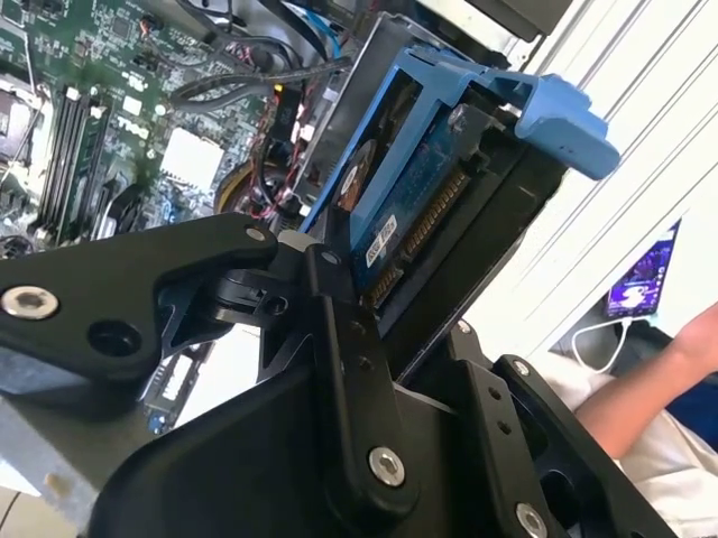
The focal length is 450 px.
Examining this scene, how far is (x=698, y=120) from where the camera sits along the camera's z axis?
388mm

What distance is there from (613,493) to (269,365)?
8.0cm

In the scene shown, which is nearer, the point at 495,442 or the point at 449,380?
the point at 495,442

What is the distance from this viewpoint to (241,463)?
2.56 inches

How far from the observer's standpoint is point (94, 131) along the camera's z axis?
372 millimetres

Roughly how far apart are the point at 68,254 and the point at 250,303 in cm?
4.1

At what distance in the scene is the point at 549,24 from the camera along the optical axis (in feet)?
0.679

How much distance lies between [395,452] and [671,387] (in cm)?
73.6

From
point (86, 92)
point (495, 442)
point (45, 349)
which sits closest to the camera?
point (45, 349)

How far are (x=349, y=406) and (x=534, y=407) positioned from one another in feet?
0.194

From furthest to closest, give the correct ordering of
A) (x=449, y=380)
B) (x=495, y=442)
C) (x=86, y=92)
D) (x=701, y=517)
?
(x=701, y=517) → (x=86, y=92) → (x=449, y=380) → (x=495, y=442)

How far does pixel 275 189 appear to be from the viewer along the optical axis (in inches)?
13.85

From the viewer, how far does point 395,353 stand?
120mm

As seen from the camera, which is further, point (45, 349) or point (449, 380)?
point (449, 380)

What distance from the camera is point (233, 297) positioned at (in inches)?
4.15

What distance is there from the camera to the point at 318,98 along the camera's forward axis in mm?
308

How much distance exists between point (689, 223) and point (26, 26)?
0.715m

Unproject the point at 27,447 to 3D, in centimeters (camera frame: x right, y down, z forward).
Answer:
(-4.7, 2.6, 6.3)

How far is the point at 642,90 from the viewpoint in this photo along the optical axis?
14.86 inches

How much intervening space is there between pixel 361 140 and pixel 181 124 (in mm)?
258

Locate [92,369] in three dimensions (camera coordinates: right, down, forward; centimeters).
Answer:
(-3.7, 1.4, 6.2)

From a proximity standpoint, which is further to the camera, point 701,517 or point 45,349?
point 701,517

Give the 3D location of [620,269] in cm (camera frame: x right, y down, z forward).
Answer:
(28.3, 0.3, 47.3)
